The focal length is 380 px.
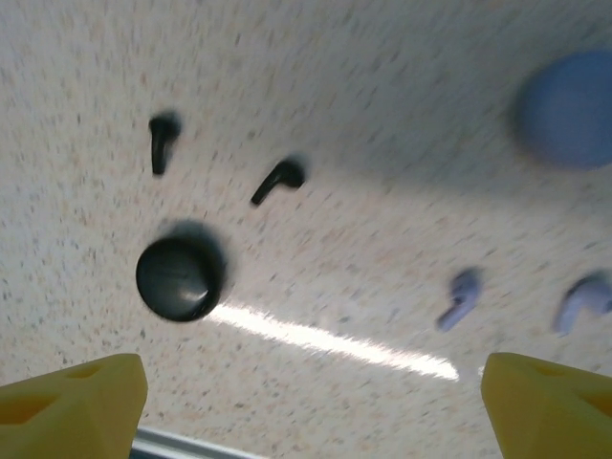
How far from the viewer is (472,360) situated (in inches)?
7.62

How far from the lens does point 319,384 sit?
211 mm

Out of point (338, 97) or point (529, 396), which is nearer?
point (529, 396)

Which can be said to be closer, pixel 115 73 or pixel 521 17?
pixel 521 17

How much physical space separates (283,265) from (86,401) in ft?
0.449

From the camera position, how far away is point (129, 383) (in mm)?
87

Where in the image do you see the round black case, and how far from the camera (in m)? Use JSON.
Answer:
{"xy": [180, 277], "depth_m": 0.198}

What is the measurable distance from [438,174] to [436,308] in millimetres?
68

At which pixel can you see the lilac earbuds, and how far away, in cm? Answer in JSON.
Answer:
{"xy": [461, 299], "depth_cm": 18.6}

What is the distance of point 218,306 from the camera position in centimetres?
21.5

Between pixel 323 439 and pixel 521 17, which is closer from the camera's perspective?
pixel 521 17

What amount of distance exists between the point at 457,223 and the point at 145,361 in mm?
199

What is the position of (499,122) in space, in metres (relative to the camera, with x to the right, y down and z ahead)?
(0.090, -0.052, 0.175)

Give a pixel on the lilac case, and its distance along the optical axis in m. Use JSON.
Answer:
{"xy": [574, 107], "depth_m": 0.152}

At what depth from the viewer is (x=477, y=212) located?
0.598ft

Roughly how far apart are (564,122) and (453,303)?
0.313 ft

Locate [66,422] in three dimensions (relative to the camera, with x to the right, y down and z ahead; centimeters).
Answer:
(-4.3, 3.4, 6.6)

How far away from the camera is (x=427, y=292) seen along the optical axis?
0.632 feet

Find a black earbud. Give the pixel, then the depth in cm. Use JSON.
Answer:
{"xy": [163, 142], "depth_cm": 19.8}

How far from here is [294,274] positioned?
0.669ft

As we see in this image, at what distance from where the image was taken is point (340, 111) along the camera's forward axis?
0.187 m
